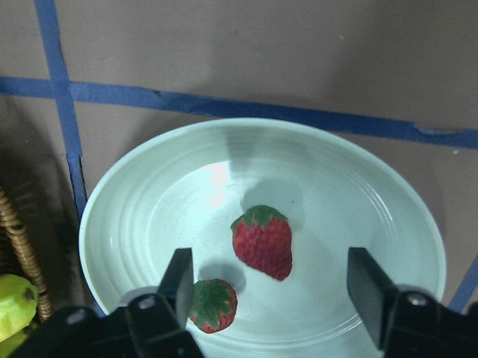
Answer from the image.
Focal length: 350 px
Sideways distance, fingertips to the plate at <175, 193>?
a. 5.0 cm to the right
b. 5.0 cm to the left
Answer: b
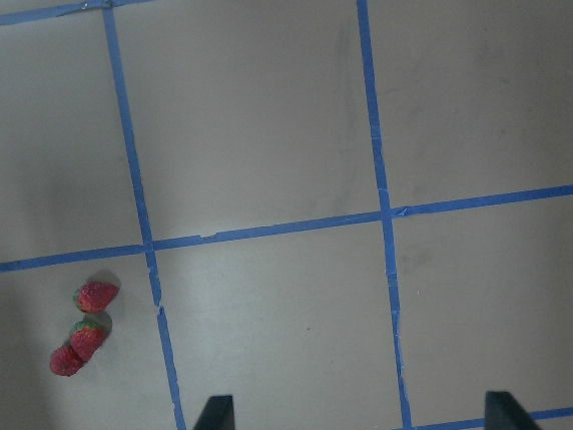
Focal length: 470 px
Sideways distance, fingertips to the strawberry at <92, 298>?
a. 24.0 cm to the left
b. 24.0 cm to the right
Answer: a
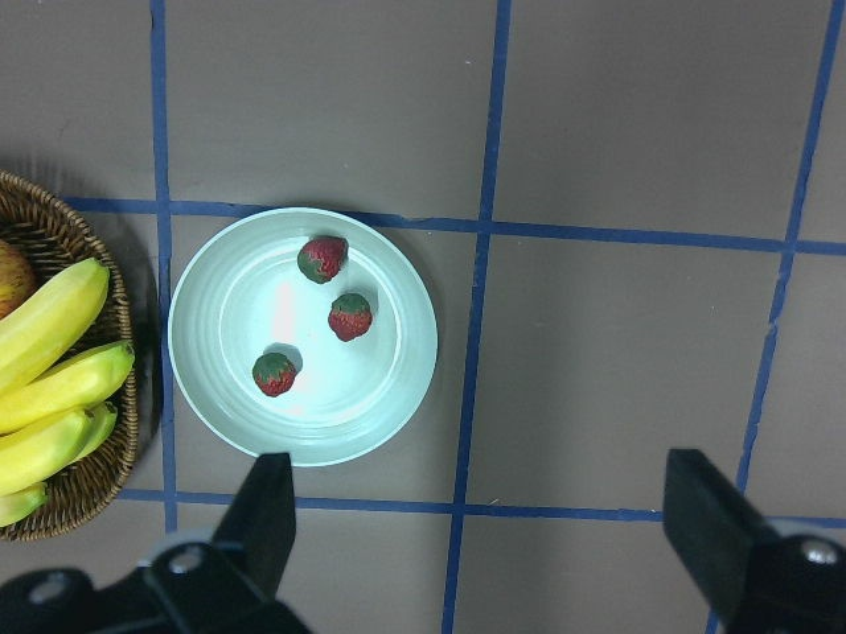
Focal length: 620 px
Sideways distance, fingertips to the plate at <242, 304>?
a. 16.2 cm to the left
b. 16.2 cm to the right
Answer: a
